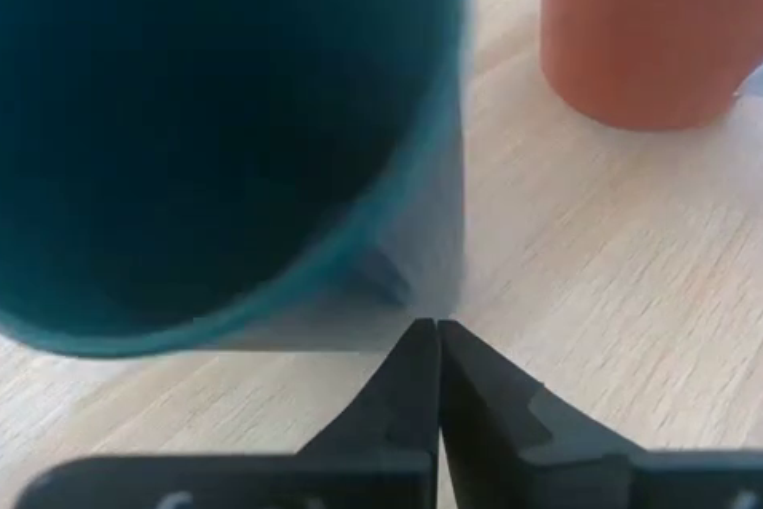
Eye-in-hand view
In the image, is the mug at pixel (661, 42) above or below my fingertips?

above

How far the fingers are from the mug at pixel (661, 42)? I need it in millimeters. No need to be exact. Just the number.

112

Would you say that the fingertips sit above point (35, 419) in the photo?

yes

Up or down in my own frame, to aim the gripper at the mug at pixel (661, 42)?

up

